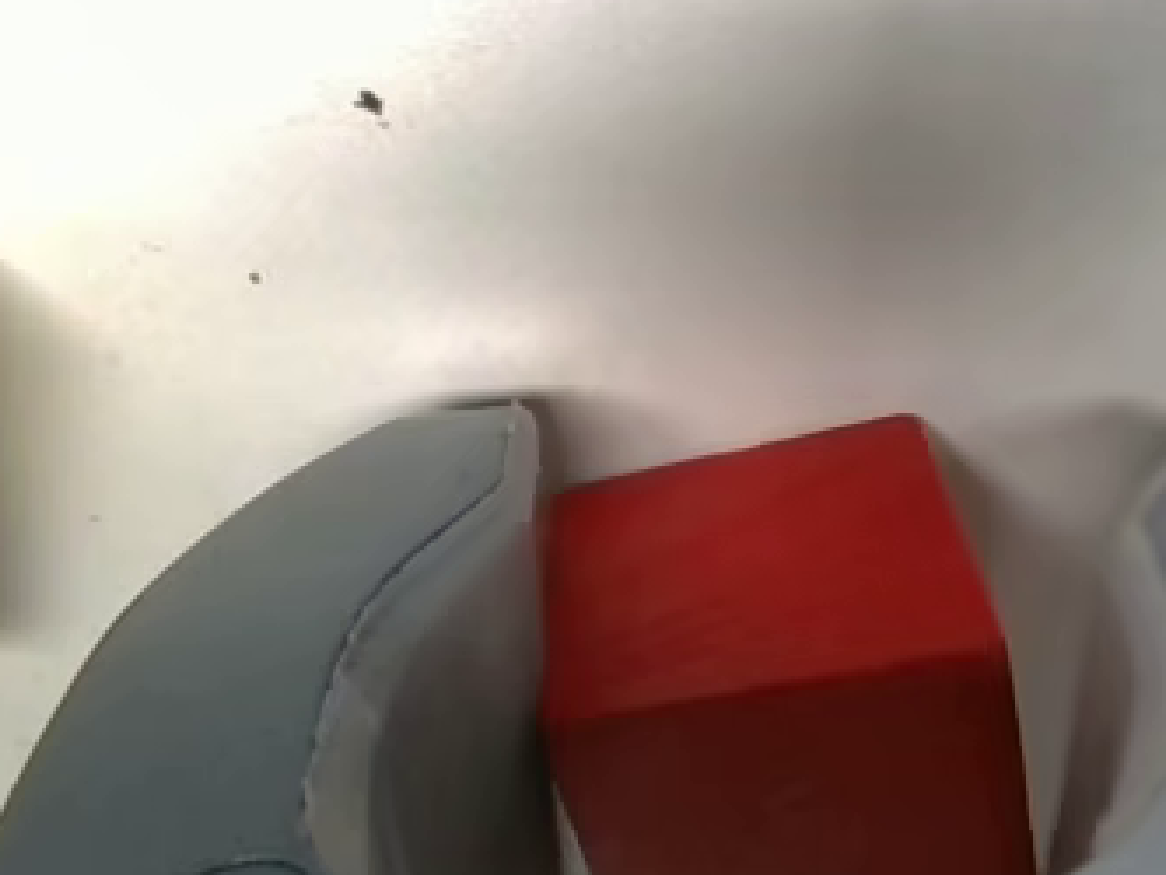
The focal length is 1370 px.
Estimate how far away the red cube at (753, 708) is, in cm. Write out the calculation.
Physical span ≈ 3.8 cm
Edge pixels: (551, 752), (1007, 655)
Span in pixels = sqrt((1007 - 551)^2 + (752 - 655)^2) = 466 px
Distance = focal length * physical span / span in pixels = 1370 * 3.8 / 466 = 11.2 cm
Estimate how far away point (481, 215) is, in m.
0.13
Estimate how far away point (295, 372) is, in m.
0.14
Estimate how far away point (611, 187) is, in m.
0.13
